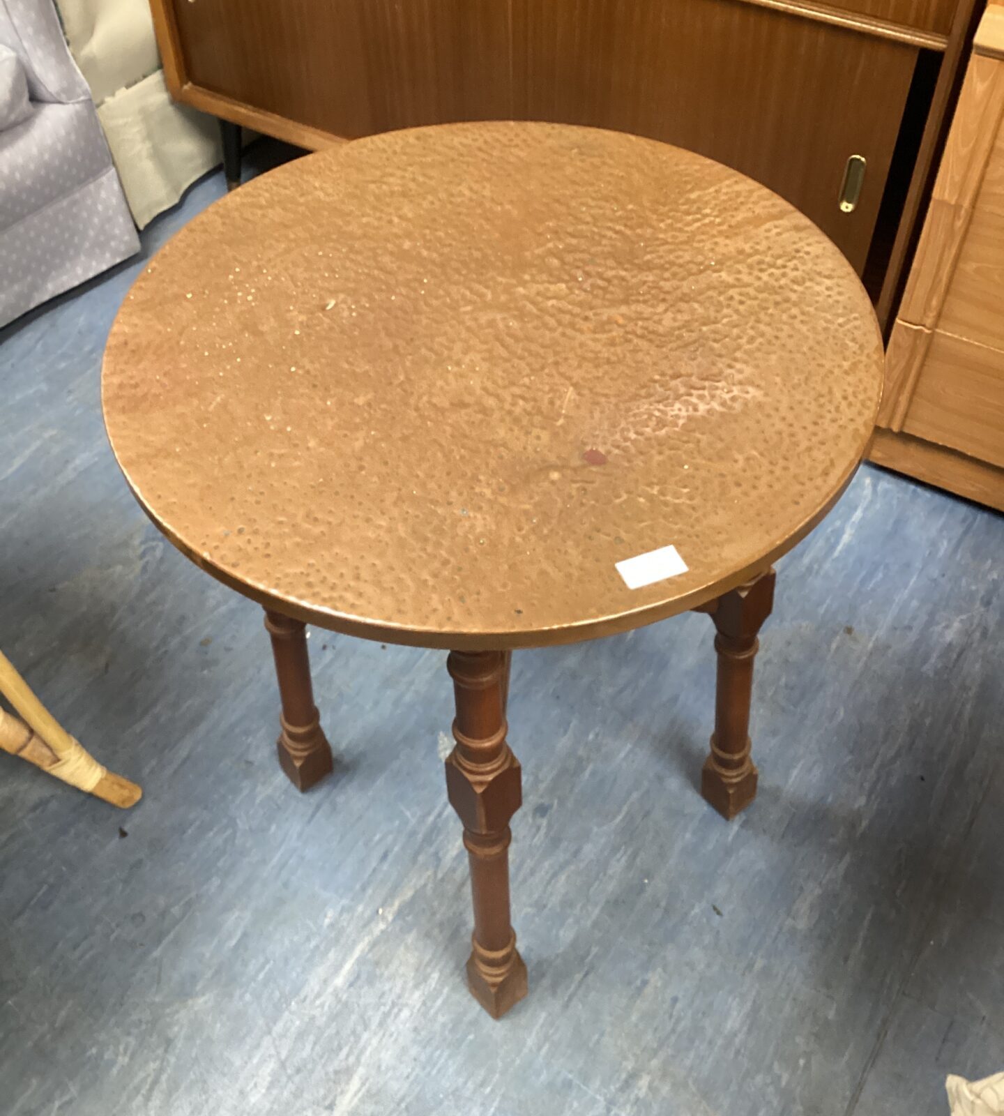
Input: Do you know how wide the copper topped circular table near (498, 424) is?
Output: Measured across, the copper topped circular table near (498, 424) comes to 0.60 m.
